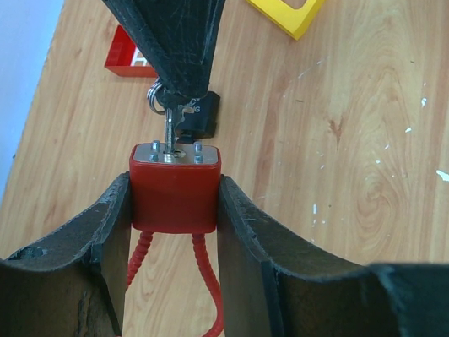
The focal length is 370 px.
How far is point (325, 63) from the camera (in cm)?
35.5
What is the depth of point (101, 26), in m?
0.578
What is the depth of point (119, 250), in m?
0.098
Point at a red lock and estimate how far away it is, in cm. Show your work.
Position in the image: (175, 178)
Edge pixels: (132, 186), (218, 188)
Size in pixels = √((218 − 132)² + (188 − 186)²) = 86 px
Real size ≈ 3.1 cm
Depth = focal length × real size / size in pixels = 370 × 3.1 / 86 = 13.3 cm
